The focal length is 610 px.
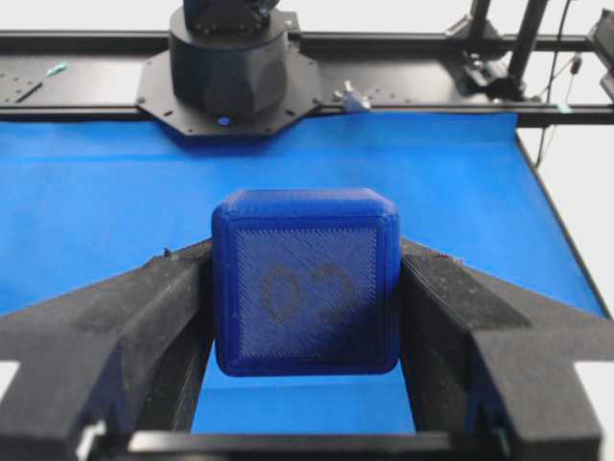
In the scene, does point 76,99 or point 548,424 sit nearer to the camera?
point 548,424

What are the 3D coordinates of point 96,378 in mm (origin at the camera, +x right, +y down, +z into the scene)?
(-29, 22, 89)

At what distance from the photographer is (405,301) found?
0.146 m

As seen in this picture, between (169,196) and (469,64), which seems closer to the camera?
(169,196)

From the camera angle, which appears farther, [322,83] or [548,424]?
[322,83]

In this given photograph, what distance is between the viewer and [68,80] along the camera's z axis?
711 millimetres

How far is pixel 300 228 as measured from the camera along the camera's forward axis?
14.5 cm

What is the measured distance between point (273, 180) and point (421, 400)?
0.478 metres

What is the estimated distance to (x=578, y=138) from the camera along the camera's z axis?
2.215ft

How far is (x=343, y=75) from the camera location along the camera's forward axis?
2.423 ft

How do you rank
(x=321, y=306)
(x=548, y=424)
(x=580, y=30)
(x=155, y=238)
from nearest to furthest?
(x=548, y=424) < (x=321, y=306) < (x=155, y=238) < (x=580, y=30)

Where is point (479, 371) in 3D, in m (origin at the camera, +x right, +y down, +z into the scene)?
(0.029, 0.023, 0.095)

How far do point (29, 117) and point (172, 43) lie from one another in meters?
0.172

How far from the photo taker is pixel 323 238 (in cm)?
14.4

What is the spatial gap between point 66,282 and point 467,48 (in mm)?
572

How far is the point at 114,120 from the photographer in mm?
647

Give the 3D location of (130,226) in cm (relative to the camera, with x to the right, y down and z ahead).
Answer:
(-14.9, -0.1, 55.0)

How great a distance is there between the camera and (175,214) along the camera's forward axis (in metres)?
0.562

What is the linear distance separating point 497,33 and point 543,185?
276 mm

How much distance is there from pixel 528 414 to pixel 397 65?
2.363 feet

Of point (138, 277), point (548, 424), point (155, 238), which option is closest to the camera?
point (548, 424)

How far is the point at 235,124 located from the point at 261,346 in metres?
0.498

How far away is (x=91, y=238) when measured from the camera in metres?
0.538
